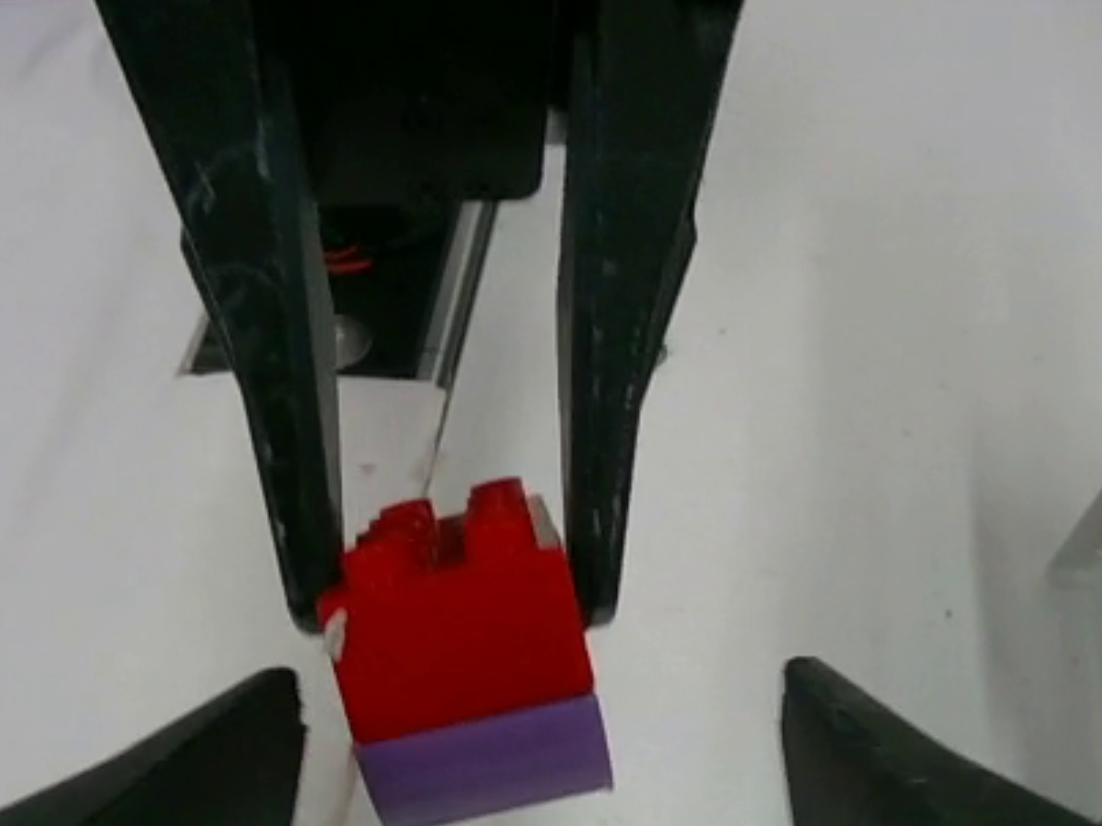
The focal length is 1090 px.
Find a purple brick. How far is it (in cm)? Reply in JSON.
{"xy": [540, 753], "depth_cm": 14.0}
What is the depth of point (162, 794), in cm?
10.1
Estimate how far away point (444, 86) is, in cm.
16.2
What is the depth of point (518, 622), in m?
0.137
